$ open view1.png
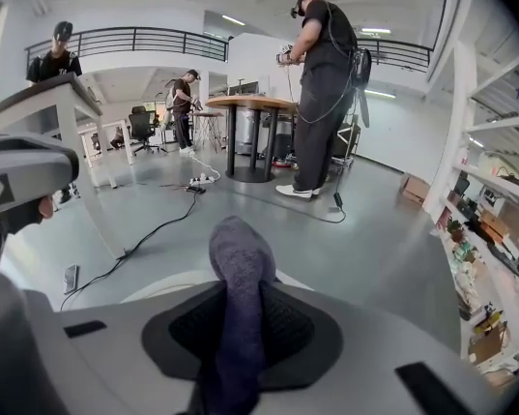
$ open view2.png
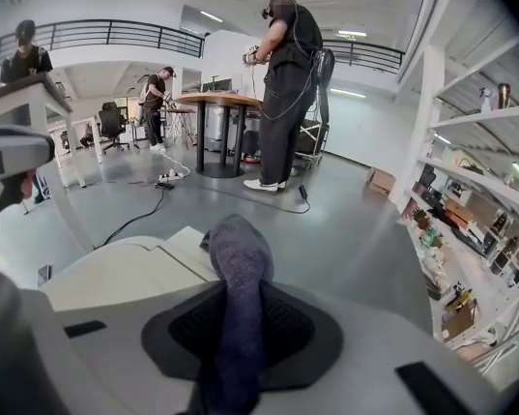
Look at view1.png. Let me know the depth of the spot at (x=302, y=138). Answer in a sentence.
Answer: The z-distance from the camera to the spot at (x=302, y=138) is 0.97 m.
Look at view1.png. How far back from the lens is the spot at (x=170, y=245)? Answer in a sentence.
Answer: Relative to the camera, the spot at (x=170, y=245) sits at a depth of 0.63 m.
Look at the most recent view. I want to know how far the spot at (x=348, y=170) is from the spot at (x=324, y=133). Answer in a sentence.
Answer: Going straight from the spot at (x=348, y=170) to the spot at (x=324, y=133) covers 1.12 m.
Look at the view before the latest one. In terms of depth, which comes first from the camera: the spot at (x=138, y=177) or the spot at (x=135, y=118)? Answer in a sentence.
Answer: Of the spot at (x=138, y=177) and the spot at (x=135, y=118), the shallower in depth is the spot at (x=138, y=177).
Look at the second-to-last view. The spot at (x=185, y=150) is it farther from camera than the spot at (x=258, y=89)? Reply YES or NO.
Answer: NO
